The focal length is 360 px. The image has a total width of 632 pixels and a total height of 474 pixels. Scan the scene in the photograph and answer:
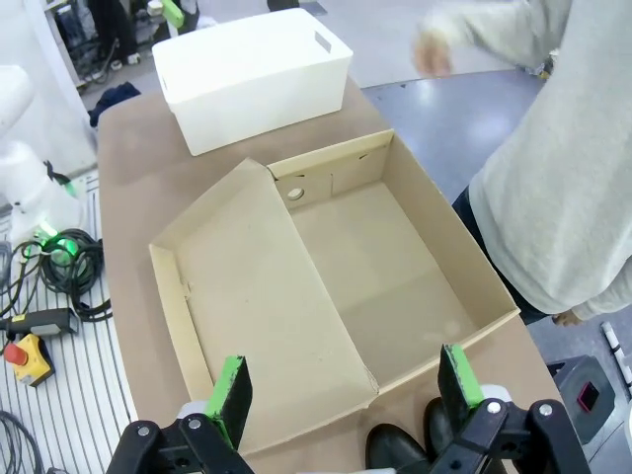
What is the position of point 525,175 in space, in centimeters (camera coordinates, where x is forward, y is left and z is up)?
(49.7, -33.8, 11.2)

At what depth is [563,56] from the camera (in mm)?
361

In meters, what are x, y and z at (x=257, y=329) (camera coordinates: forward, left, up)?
(0.436, 0.072, -0.105)

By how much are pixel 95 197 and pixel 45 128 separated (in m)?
1.184

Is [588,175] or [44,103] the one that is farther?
[44,103]

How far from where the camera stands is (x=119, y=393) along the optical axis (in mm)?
549

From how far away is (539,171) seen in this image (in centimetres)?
46.4

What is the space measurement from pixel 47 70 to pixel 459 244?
1886 millimetres

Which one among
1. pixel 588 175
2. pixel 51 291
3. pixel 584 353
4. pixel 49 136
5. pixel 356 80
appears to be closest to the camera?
pixel 588 175

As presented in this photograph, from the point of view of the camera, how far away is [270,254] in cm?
45.0

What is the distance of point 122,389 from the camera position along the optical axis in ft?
1.814

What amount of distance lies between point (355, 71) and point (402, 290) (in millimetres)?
2247

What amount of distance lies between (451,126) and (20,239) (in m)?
2.331

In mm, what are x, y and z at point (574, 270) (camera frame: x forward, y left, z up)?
(463, -412, -39)

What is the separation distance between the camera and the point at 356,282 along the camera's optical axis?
1.763ft

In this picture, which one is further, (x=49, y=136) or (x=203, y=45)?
(x=49, y=136)

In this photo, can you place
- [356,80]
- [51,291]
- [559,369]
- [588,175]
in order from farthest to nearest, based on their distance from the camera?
1. [356,80]
2. [559,369]
3. [51,291]
4. [588,175]

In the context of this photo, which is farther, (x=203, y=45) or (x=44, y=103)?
(x=44, y=103)

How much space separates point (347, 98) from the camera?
0.747m

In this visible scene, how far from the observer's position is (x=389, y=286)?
21.06 inches

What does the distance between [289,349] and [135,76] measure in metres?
2.744

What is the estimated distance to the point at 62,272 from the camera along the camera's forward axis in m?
0.620

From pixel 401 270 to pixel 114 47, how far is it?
288.6 cm
